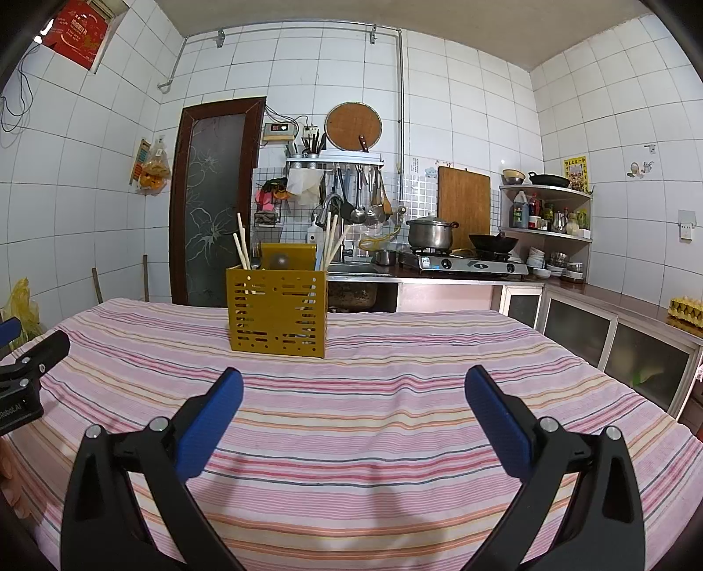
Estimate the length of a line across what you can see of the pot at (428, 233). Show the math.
Real span: about 16.2 cm
Edges: (431, 248), (432, 216)
Span in the image = sqrt((432 - 431)^2 + (248 - 216)^2) = 32 px
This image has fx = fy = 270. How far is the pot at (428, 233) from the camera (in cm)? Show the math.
Depth = focal length * real span / span in the image = 270 * 16.2 / 32 = 136.7 cm
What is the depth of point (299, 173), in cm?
142.5
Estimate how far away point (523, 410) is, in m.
0.070
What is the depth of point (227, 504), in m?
0.130
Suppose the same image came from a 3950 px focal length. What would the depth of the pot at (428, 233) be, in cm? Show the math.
Depth = focal length * real span / span in the image = 3950 * 16.2 / 32 = 1999.7 cm
